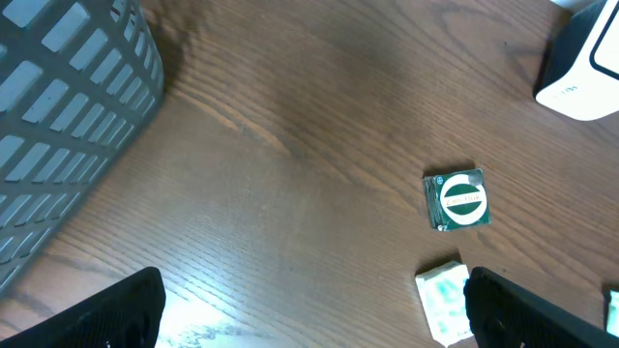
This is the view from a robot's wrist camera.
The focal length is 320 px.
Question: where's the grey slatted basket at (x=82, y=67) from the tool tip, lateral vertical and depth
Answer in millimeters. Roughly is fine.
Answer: Left: 127 millimetres, then up: 50 millimetres, then forward: 111 millimetres

